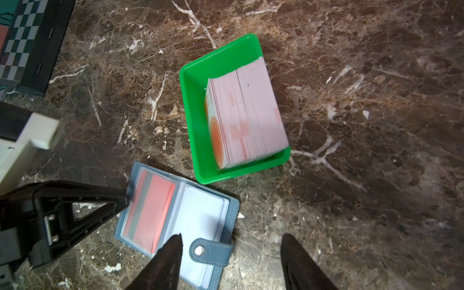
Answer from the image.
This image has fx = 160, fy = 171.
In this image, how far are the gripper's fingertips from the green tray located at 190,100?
0.146 m.

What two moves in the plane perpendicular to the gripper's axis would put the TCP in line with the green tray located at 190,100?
Left: 0.046 m, up: 0.051 m.

